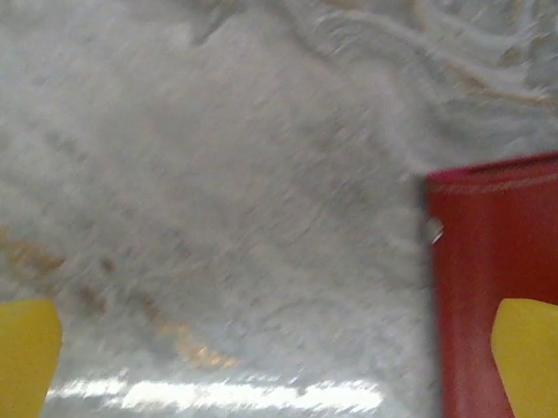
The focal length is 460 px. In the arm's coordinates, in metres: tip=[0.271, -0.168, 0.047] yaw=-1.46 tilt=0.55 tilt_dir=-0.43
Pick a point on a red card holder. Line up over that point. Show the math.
Red card holder: at (534, 228)
Spot straight below the gripper: (238, 281)
Offset right in the picture ≈ 0.083 m
Offset up in the picture ≈ 0.014 m
Picture right, in the arm's axes = (cos(yaw), sin(yaw)) = (cos(-1.46), sin(-1.46)) = (0.111, -0.994)
Picture up, in the arm's axes = (-sin(yaw), cos(yaw)) = (0.994, 0.111)
Move = offset right × picture right + offset up × picture up = 0.083 × (0.111, -0.994) + 0.014 × (0.994, 0.111) = (0.023, -0.081) m
Goal = tip + move = (0.271, -0.168) + (0.023, -0.081) = (0.294, -0.249) m
Distance to move = √(0.023² + (-0.081)²) = 0.084 m
Lined up to begin with (within 0.02 m)? 0.084 ≥ 0.02, so no
